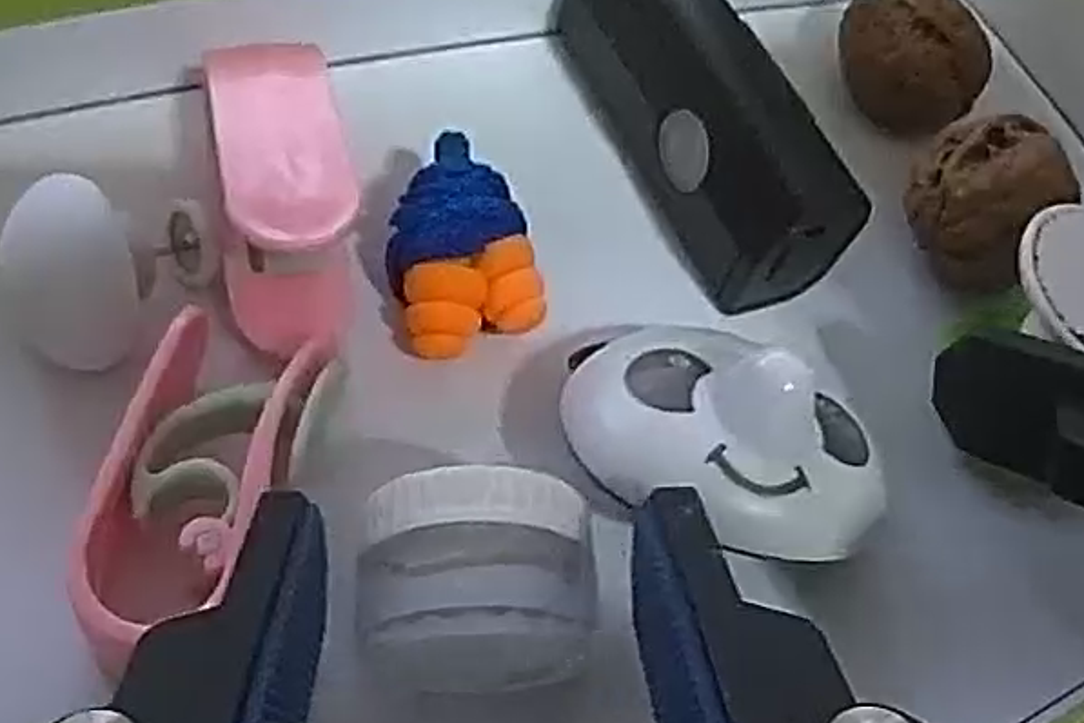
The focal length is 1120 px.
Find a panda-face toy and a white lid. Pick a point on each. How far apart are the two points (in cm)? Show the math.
Panda-face toy: at (721, 436), depth: about 13.0 cm
White lid: at (476, 500), depth: about 11.2 cm
Gap in the image plane: about 2.9 cm
Depth gap = 13.0 - 11.2 = 1.8 cm
Total distance = sqrt(gap in the image plane^2 + depth gap^2) = sqrt(2.9^2 + 1.8^2) = 3.4 cm
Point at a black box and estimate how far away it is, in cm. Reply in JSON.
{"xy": [701, 137], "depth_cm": 16.6}
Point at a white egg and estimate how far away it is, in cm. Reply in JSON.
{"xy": [68, 269], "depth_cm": 13.4}
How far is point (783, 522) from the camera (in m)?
0.126
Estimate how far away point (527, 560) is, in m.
0.112
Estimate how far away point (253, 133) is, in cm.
14.9
